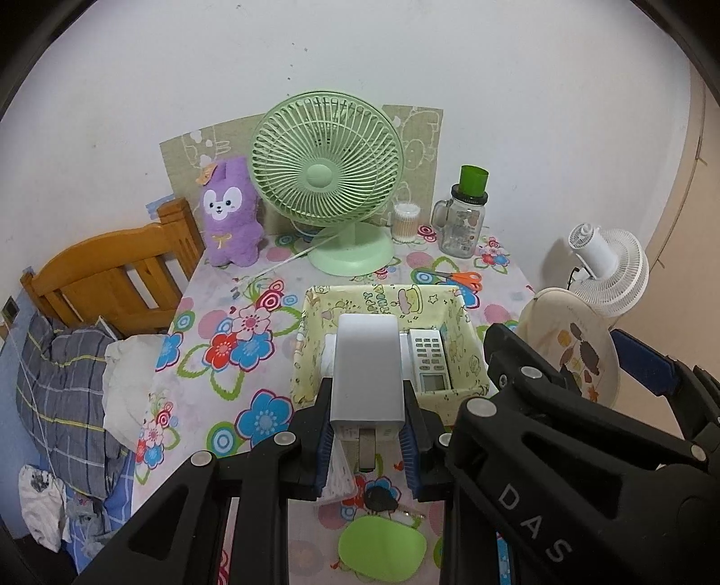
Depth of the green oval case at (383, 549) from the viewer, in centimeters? Approximately 21.5cm.
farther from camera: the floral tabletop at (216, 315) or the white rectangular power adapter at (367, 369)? The floral tabletop sits farther back.
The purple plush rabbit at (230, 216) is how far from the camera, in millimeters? It's about 463mm away.
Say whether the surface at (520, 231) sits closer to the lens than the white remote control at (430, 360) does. no
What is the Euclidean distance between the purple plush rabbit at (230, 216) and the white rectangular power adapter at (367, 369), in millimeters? It comes to 491mm.
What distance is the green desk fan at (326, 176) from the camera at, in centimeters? Roughly 32.0cm from the viewpoint.
